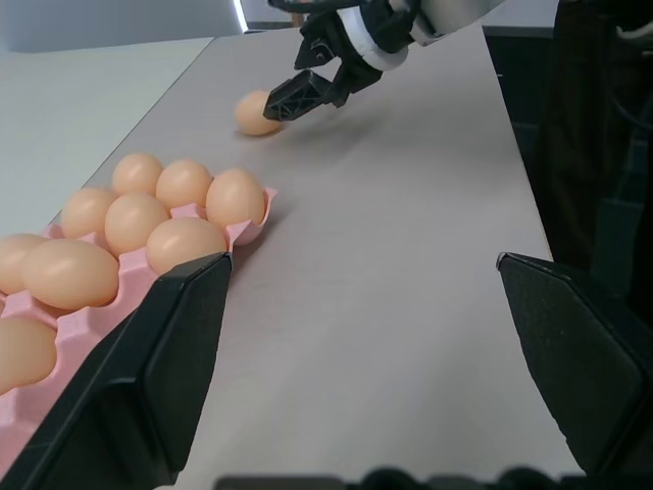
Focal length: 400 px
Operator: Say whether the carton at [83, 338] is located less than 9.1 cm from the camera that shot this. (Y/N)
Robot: N
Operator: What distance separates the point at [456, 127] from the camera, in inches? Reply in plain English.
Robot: The point at [456, 127] has a depth from the camera of 13.8 in.
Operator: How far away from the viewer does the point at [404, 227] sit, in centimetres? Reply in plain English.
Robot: The camera sees the point at [404, 227] at a depth of 27.3 cm.
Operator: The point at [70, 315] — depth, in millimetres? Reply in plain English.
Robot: Seen from the camera, the point at [70, 315] lies at a depth of 210 mm.
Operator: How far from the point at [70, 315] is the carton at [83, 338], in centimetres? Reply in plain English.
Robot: In the real scene, the carton at [83, 338] and the point at [70, 315] are separated by 1.6 cm, point to point.
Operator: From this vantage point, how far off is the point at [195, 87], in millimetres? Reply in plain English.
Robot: From the lens, the point at [195, 87] is about 495 mm away.
